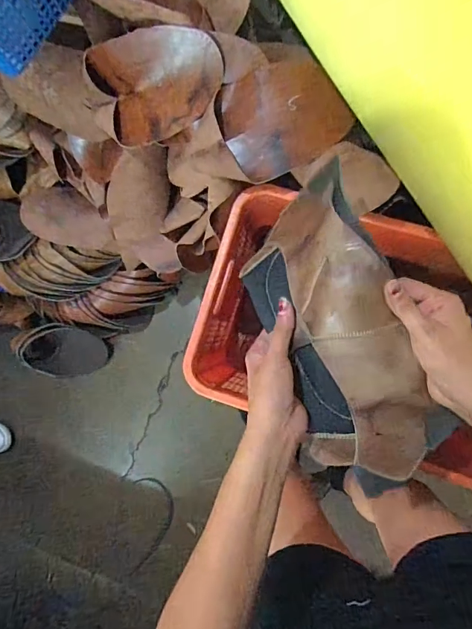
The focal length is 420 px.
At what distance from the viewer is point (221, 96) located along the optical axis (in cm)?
65.1

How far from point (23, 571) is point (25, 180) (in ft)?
3.573

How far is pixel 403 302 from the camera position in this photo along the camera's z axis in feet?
1.227

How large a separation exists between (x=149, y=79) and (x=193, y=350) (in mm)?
436

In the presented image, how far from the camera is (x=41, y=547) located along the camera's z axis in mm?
1250

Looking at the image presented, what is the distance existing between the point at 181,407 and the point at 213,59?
96.2cm

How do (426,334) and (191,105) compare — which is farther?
(191,105)

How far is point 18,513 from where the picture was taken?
129.6cm

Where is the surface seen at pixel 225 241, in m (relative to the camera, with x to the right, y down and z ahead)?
(-0.016, -0.117, 0.672)

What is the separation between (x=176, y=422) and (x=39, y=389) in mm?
444

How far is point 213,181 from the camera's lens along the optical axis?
659mm

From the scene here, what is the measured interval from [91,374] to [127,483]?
350mm

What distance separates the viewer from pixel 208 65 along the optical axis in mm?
634

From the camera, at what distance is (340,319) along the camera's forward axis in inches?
15.25

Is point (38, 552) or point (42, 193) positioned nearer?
point (42, 193)

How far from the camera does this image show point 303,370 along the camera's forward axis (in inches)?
16.59

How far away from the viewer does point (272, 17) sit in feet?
2.428

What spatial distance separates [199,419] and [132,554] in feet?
1.415

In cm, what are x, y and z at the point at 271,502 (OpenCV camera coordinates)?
(3.2, 16.8, 37.7)

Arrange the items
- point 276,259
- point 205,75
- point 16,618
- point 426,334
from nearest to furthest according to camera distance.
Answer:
point 426,334
point 276,259
point 205,75
point 16,618

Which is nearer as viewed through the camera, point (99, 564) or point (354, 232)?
point (354, 232)

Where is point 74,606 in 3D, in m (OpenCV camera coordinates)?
(-0.458, 0.826, 1.193)

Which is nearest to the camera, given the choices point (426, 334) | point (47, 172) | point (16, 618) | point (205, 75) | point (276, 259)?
point (426, 334)
